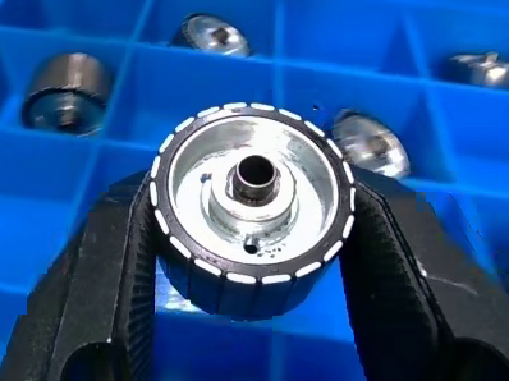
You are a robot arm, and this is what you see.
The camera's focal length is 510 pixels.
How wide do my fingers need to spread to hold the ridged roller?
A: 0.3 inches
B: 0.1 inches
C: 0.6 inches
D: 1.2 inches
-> D: 1.2 inches
